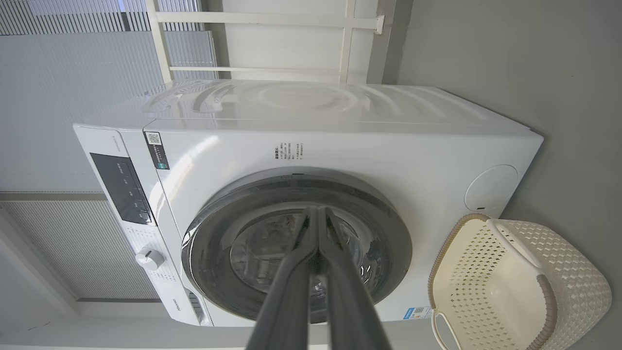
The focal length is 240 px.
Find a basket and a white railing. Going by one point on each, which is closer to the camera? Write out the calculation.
Basket: at (519, 290), depth ≈ 47.5 cm
White railing: at (346, 22), depth ≈ 99.3 cm
Depths: 47.5 < 99.3
Answer: basket
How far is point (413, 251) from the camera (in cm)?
54.3
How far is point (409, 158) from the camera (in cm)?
40.4
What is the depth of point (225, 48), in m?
1.081
